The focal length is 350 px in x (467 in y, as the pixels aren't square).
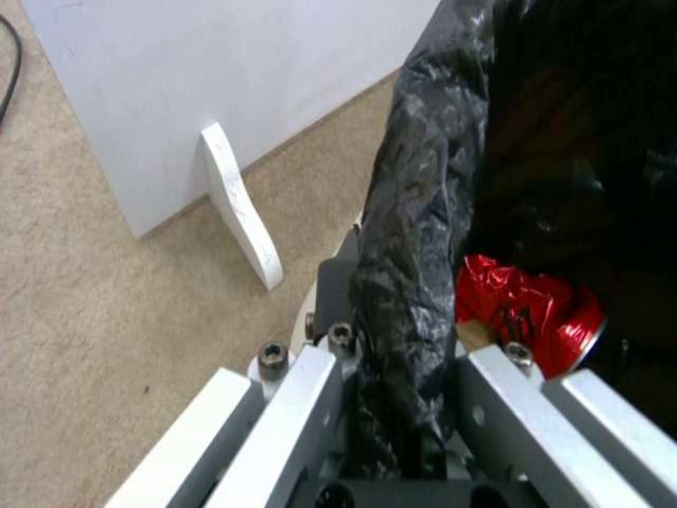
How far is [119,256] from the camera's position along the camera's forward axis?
0.435m

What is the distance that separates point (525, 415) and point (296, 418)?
4.6 centimetres

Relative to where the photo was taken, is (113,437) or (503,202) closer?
(503,202)

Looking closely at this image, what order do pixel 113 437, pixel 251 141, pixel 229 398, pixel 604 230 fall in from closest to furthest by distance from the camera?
pixel 229 398, pixel 604 230, pixel 113 437, pixel 251 141

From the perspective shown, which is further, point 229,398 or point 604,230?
point 604,230

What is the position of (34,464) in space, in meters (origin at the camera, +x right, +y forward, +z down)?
(-0.297, 0.336, 0.156)

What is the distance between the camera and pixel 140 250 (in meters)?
0.441

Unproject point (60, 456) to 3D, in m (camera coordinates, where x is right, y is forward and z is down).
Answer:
(-0.278, 0.341, 0.154)

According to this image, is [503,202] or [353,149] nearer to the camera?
[503,202]

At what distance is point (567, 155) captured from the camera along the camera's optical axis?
6.84 inches

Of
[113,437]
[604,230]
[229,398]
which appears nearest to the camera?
[229,398]

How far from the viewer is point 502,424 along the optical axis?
7.3 cm

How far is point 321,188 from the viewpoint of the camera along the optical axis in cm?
52.7

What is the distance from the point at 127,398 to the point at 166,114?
0.762ft

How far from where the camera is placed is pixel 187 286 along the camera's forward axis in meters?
0.433

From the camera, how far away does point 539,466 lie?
6.4 centimetres

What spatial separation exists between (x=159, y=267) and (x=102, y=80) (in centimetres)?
19.3

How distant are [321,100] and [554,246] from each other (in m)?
0.403

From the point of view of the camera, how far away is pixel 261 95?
43.6 cm

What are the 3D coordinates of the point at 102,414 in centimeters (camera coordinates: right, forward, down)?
(-24.9, 36.1, 12.9)

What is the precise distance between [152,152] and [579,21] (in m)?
0.376

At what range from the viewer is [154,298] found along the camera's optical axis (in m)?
0.420

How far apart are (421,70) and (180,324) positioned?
39.0 centimetres
